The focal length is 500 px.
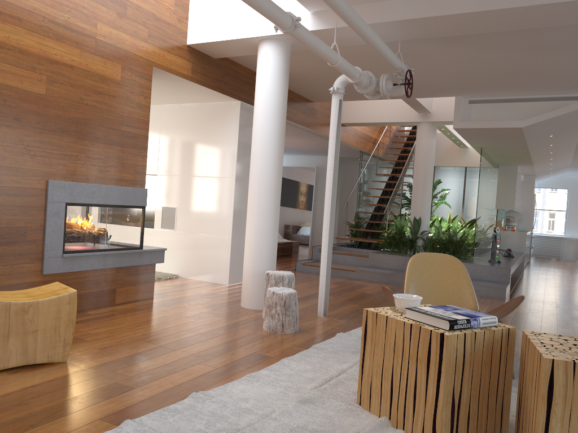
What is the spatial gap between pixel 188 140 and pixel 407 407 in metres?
4.95

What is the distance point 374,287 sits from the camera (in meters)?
6.84

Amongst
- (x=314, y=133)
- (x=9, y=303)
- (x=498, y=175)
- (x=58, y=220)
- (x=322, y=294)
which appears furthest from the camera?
(x=498, y=175)

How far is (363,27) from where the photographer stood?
12.3 feet

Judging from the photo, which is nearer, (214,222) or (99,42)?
(99,42)

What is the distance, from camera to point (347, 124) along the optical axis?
9030mm

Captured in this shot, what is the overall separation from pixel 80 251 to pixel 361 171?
717 centimetres

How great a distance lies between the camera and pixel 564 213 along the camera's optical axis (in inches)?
595

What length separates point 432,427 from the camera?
2.19m

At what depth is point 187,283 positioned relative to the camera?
6.07 metres

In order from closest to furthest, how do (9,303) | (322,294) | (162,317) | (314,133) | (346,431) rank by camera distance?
1. (346,431)
2. (9,303)
3. (162,317)
4. (322,294)
5. (314,133)

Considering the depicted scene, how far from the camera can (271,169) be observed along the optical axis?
15.9 ft

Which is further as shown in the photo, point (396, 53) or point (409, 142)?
point (409, 142)

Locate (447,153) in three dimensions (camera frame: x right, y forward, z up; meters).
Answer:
(3.88, 12.25, 1.55)

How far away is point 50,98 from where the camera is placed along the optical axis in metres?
3.85

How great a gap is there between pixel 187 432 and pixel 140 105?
333cm

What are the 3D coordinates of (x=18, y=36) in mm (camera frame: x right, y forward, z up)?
(-1941, 3590, 1293)

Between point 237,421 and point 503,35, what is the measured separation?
4062 mm

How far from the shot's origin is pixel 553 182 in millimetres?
15184

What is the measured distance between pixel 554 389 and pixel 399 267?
19.6 feet

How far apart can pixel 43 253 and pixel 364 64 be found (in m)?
3.91

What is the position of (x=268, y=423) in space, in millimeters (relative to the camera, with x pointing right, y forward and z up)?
(-93, 2320, -959)

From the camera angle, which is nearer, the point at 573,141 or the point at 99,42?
the point at 99,42
